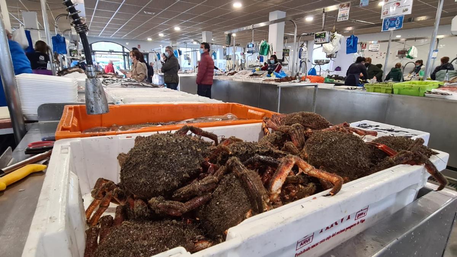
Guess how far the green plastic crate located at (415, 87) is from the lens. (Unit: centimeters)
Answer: Somewhere near 306.7 cm.
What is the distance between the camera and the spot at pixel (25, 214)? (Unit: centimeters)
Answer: Somewhere near 110.0 cm.
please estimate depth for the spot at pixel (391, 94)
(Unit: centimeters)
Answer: 330.8 cm or so.
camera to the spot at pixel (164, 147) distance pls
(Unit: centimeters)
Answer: I'd estimate 118.0 cm.
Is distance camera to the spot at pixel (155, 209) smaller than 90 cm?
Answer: no
